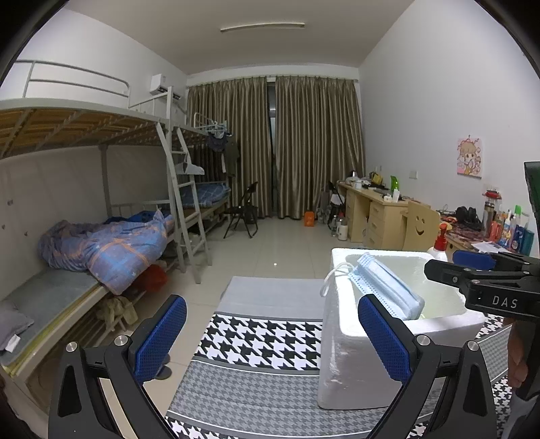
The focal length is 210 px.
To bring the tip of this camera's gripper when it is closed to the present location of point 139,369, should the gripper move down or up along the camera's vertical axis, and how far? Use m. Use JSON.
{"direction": "down", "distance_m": 0.017}

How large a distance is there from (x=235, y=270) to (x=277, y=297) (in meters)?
1.641

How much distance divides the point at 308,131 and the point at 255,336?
3.669 meters

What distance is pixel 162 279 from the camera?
1.527 metres

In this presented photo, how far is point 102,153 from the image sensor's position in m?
1.601

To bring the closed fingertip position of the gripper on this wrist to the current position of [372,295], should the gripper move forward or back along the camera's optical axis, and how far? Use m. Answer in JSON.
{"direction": "back", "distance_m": 0.031}

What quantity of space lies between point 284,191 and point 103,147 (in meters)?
2.992

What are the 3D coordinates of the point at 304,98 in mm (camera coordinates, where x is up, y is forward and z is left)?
(2444, 3117, -588)

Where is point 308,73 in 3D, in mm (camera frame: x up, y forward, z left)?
(3006, 2952, -684)

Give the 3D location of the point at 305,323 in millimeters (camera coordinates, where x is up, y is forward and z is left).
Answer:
(-167, 368, -64)

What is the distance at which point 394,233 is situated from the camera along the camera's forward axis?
1.672m

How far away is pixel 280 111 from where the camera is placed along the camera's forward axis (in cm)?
323.3

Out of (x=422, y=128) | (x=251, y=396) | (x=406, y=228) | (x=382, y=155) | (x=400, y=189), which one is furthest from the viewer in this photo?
(x=382, y=155)

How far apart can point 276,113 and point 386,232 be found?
283.3cm

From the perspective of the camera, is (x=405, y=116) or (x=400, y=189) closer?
(x=405, y=116)

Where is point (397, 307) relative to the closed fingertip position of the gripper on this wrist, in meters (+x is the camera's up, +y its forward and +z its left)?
(-0.034, 0.033, -0.120)

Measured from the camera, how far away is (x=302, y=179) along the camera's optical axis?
11.809 ft

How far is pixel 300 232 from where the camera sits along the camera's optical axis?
3073mm

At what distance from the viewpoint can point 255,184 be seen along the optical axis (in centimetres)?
279.8

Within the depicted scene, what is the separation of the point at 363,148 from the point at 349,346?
12.885 feet

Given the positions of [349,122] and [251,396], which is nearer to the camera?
[251,396]

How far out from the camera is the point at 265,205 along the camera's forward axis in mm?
3801

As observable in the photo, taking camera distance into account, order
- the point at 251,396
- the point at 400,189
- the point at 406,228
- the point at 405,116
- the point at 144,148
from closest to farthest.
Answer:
the point at 251,396, the point at 406,228, the point at 405,116, the point at 400,189, the point at 144,148

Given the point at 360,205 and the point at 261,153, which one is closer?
the point at 360,205

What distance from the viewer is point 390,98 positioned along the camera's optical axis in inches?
79.26

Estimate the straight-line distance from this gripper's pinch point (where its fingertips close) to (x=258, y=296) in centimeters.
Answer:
33.9

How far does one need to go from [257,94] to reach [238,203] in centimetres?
208.7
